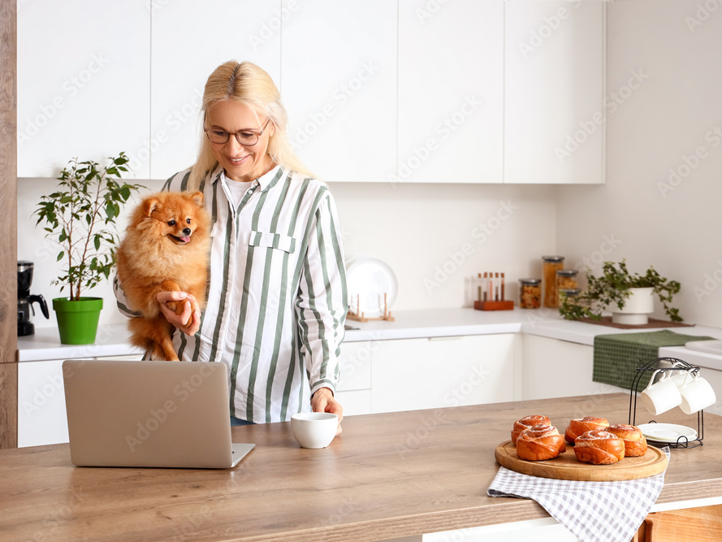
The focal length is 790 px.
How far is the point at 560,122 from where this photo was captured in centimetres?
357

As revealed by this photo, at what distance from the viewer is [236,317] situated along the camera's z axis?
1678 millimetres

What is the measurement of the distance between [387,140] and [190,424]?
2.22 metres

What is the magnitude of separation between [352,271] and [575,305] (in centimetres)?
98

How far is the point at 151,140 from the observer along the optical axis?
2.97 meters

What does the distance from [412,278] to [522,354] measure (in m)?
0.69

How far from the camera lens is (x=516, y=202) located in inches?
156

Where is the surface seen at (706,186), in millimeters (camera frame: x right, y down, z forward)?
(1360, -333, 3080)

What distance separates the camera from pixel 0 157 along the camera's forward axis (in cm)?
259

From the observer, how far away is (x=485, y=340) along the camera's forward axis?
3.29 m

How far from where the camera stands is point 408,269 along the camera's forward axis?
3.77m

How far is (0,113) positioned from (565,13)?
239 centimetres

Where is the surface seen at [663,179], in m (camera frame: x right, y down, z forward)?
(1.28, -0.38, 3.29)

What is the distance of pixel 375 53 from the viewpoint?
10.6 ft

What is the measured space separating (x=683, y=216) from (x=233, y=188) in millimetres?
2183

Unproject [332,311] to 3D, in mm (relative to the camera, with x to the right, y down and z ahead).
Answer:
(-60, 86, 1666)

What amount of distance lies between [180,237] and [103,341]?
152cm

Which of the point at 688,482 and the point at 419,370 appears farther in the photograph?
the point at 419,370

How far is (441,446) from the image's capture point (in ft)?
4.76

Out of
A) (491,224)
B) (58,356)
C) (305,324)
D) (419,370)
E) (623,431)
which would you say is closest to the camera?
(623,431)

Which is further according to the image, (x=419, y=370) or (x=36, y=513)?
(x=419, y=370)

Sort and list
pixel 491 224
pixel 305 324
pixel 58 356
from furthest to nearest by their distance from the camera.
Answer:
pixel 491 224 > pixel 58 356 > pixel 305 324

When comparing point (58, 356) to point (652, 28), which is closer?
point (58, 356)
